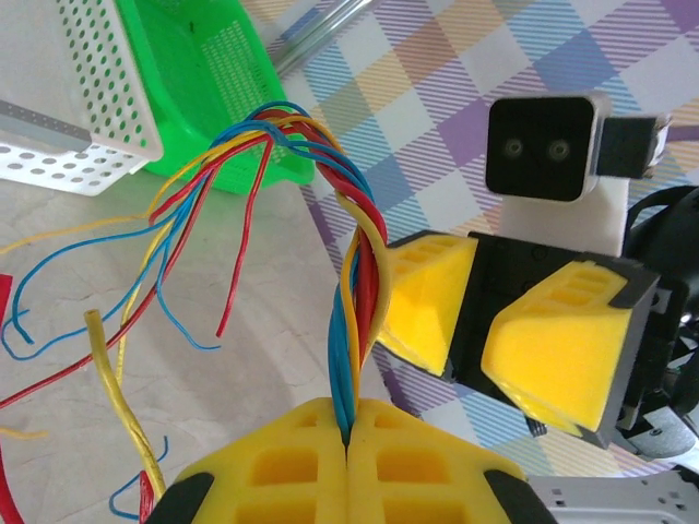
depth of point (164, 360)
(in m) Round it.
0.36 m
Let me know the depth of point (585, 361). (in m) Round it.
0.11 m
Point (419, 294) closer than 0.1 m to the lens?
no
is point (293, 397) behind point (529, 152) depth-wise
yes
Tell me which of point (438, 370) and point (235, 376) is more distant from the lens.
point (235, 376)
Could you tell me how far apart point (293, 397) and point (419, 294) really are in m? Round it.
0.38 m
